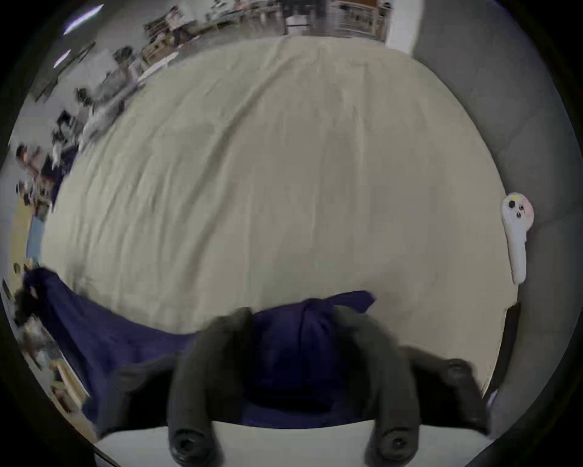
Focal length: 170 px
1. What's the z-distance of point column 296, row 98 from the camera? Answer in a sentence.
Point column 296, row 98 is at a depth of 17.9 cm.
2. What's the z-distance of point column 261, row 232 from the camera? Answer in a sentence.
Point column 261, row 232 is at a depth of 13.8 cm.
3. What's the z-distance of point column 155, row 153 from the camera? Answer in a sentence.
Point column 155, row 153 is at a depth of 17.0 cm.
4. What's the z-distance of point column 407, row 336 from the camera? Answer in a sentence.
Point column 407, row 336 is at a depth of 11.2 cm.
